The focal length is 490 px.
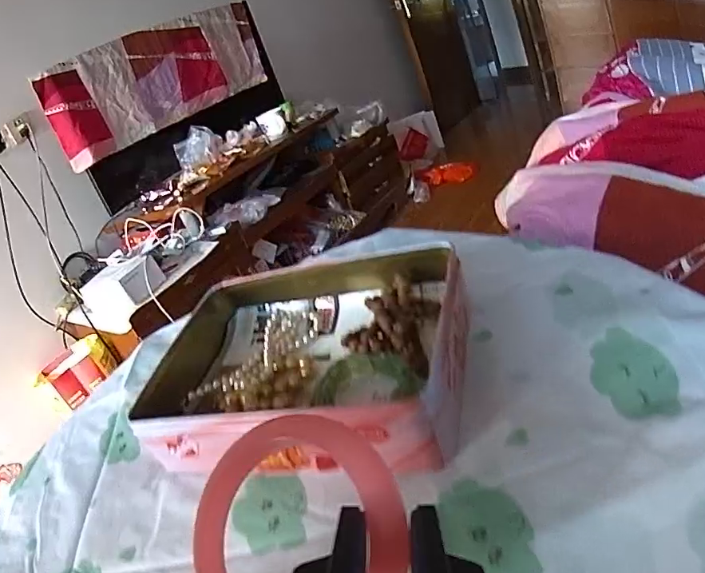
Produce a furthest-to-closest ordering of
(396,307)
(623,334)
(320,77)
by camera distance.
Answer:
(320,77)
(396,307)
(623,334)

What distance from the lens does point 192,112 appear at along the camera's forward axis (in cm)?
162.2

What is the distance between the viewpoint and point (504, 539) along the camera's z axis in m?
0.180

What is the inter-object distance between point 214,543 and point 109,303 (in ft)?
3.928

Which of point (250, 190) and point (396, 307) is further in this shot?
point (250, 190)

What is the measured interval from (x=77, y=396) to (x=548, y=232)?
4.291 ft

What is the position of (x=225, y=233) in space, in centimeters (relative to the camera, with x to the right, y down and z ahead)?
(-36.2, -16.1, 137.8)

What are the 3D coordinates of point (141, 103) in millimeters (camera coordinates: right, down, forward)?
(-690, -639, 1448)

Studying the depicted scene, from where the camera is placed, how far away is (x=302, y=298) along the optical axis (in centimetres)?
38.9

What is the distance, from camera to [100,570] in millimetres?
235

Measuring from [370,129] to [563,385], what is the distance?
1856mm

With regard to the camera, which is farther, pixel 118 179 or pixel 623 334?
pixel 118 179

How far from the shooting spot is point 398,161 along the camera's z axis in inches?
85.66

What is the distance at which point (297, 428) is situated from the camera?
139 mm

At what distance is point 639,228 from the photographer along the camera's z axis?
441 mm

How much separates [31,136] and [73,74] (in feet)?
0.785

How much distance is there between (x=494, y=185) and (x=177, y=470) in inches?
83.92

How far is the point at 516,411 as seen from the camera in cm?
24.2

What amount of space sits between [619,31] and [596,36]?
0.508ft

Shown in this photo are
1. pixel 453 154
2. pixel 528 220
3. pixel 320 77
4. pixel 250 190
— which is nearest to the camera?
pixel 528 220

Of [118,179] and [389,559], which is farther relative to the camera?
[118,179]

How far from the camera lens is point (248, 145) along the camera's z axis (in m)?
1.508

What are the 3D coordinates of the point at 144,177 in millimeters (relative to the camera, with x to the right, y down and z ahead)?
(-695, -394, 1530)
